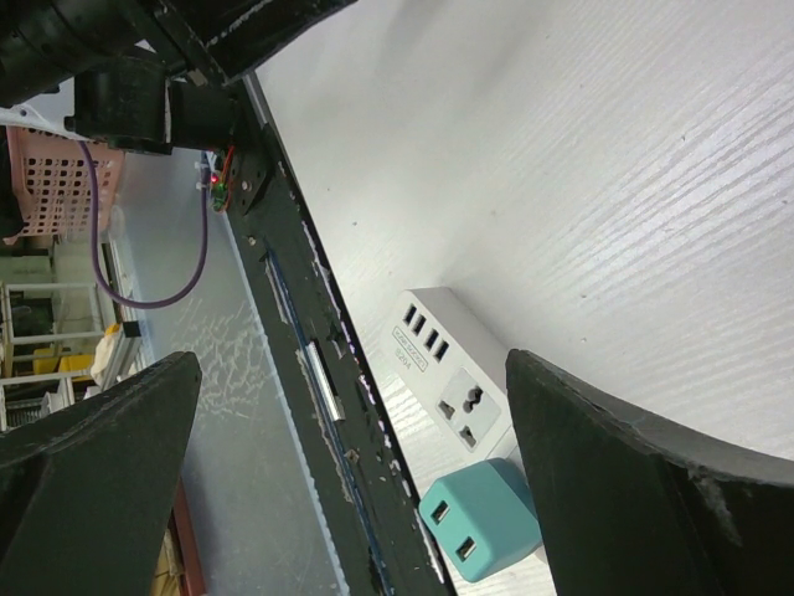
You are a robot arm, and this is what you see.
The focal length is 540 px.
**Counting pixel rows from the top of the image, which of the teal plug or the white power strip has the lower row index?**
the white power strip

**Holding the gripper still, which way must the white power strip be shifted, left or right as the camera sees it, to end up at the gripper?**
left

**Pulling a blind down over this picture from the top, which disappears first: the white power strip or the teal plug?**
the white power strip

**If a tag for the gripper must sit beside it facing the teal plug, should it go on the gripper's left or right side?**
right

